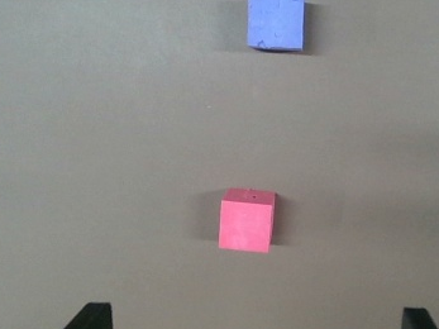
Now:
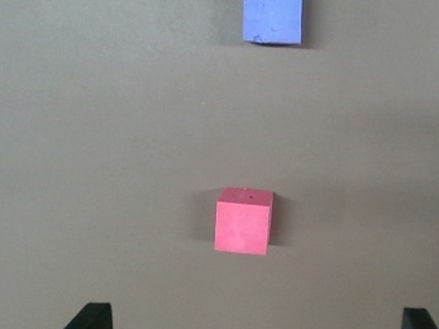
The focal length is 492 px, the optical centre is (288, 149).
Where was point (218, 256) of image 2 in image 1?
[221, 254]
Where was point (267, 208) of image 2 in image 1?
[270, 207]
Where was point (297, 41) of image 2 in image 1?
[299, 47]
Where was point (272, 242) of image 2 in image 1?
[274, 241]
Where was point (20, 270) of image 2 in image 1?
[29, 268]
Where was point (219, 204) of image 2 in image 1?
[223, 203]
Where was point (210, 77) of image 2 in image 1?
[215, 82]
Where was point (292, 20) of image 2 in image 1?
[294, 27]
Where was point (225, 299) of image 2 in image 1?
[228, 297]
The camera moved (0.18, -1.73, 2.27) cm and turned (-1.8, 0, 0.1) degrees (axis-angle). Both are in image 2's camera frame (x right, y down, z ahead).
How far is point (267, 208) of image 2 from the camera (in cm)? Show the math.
In image 1: (270, 207)
Lens distortion: small
Corrected for the turn = (270, 207) rotated by (1.8, 0, -0.1) degrees = (270, 191)
Shift in y = 191 - 208 = -17 px
Pixels from centre = 191 - 149 = 42 px
Depth = (focal length * move down - pixels from centre * move ahead) / shift = (492 * (-1.73) - 42 * 2.27) / (-17) = (-851.16 - 95.34) / (-17) = -946.5 / (-17) = 55.7 cm
